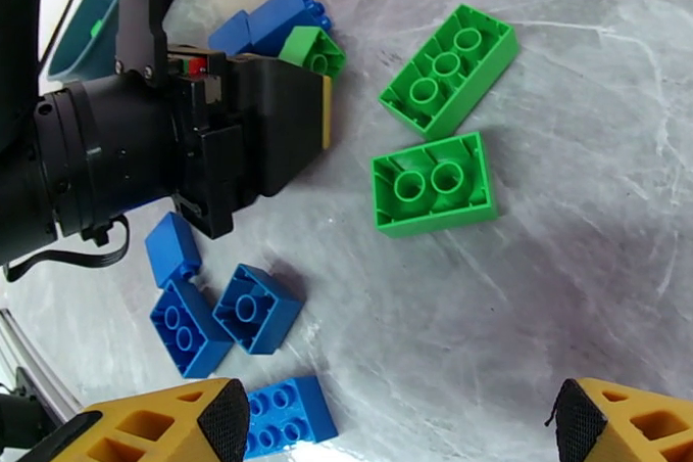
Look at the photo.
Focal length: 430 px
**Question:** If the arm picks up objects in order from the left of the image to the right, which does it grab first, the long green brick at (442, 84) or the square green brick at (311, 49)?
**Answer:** the square green brick

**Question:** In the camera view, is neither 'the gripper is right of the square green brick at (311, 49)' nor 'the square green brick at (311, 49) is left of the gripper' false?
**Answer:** yes

